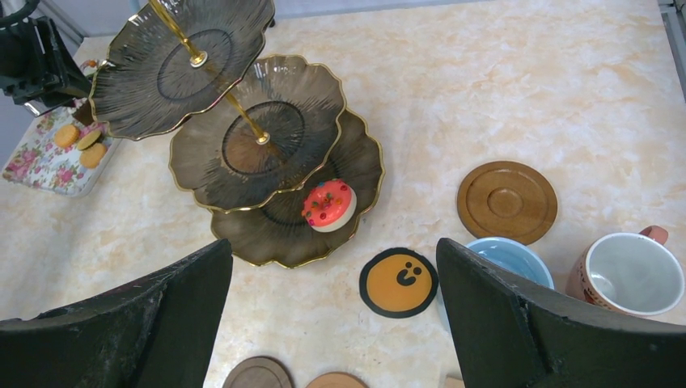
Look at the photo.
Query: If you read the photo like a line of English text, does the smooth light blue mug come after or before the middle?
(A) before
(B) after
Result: (B)
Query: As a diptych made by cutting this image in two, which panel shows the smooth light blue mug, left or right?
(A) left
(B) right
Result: (B)
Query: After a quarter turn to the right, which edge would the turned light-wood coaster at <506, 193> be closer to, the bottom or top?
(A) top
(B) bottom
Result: (B)
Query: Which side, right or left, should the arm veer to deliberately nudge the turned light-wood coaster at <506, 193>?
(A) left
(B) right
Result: (B)
